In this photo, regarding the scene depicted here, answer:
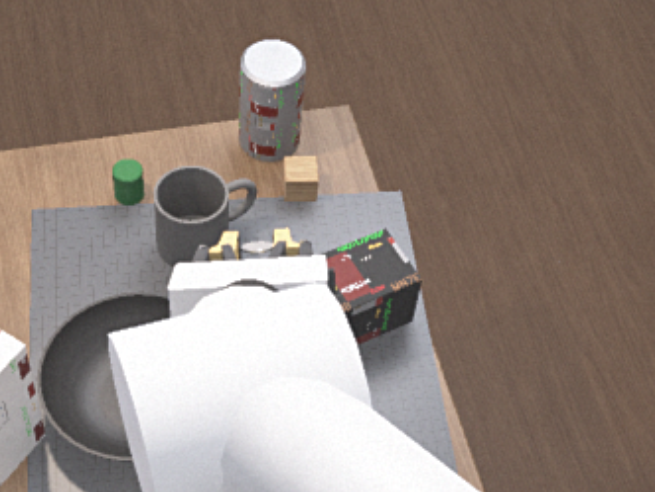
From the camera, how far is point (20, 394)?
105.7 centimetres

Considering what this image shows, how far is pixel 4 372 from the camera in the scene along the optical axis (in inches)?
39.88

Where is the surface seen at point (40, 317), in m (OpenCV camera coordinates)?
(-0.276, 0.068, 1.217)

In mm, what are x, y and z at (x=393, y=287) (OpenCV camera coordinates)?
(62, 39, 1178)

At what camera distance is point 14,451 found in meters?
1.099

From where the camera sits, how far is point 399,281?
1.183 m

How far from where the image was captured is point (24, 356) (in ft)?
3.380

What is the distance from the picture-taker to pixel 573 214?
233.7cm

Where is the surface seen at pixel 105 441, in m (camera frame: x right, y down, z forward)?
(-0.199, 0.175, 1.129)

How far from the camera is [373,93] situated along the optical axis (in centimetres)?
248.7

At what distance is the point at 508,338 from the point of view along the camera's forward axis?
2.158m

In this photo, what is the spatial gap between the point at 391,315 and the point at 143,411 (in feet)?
2.271

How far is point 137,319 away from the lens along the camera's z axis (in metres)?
1.196

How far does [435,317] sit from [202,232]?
101.8cm
